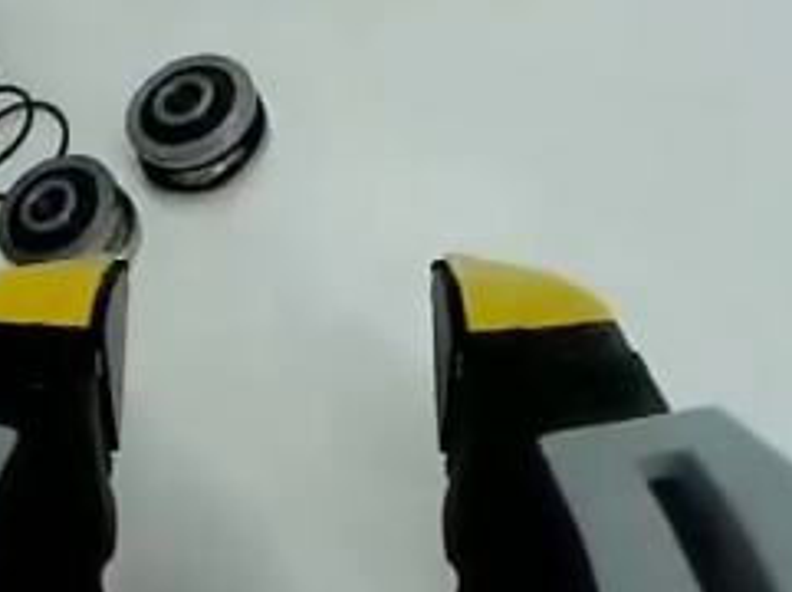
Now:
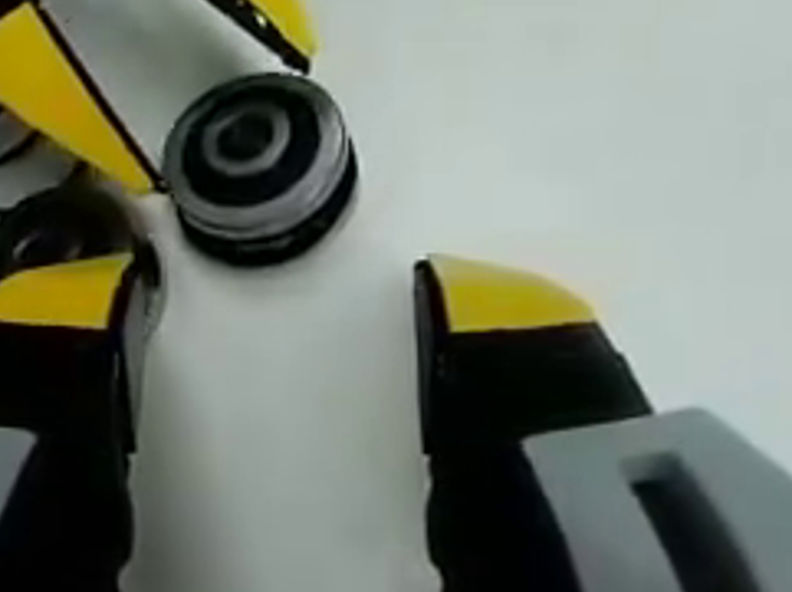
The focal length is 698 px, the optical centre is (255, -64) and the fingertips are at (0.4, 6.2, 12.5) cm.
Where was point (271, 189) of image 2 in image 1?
[202, 129]
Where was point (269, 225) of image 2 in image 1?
[206, 154]
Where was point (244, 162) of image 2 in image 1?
[183, 115]
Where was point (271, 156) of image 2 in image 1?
[200, 108]
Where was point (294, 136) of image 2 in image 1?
[217, 94]
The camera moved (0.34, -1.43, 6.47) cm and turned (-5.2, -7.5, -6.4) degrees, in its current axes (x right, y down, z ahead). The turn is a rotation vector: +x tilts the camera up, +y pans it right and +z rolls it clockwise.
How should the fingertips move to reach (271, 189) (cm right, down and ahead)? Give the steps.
Same point in image 1: (202, 129)
Lens distortion: small
Corrected for the turn = (202, 129) rotated by (5.2, 7.5, 6.4) degrees = (276, 60)
Parallax in y = 60 - 189 = -129 px
Pixels from centre = 60 - (-64) = 124 px
Depth = (focal length * move down - pixels from centre * move ahead) / parallax = (698 * (-1.43) - 124 * 6.47) / (-129) = (-998.14 - 802.28) / (-129) = -1800.42 / (-129) = 14.0 cm
Right of the camera ≈ 0.3 cm
Down from the camera ≈ 5.3 cm
Offset = (right, down, depth) - fingertips = (0.3, 5.3, 14.0) - (0.4, 6.2, 12.5) = (-0.1, -0.9, 1.5) cm
Is that point where the fingertips would close? maybe
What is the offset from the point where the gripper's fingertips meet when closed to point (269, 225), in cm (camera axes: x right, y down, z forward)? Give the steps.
Same point in image 1: (206, 154)
Lens distortion: significant, but it mostly cancels in the depth
Corrected for the turn = (206, 154) rotated by (5.2, 7.5, 6.4) degrees = (278, 84)
Parallax in y = 84 - 225 = -141 px
Pixels from centre = 84 - (-64) = 148 px
Depth = (focal length * move down - pixels from centre * move ahead) / parallax = (698 * (-1.43) - 148 * 6.47) / (-141) = (-998.14 - 957.56) / (-141) = -1955.7 / (-141) = 13.9 cm
Right of the camera ≈ 0.3 cm
Down from the camera ≈ 6.1 cm
Offset = (right, down, depth) - fingertips = (0.3, 6.1, 13.9) - (0.4, 6.2, 12.5) = (-0.1, -0.1, 1.4) cm
Is that point where the fingertips would close? maybe
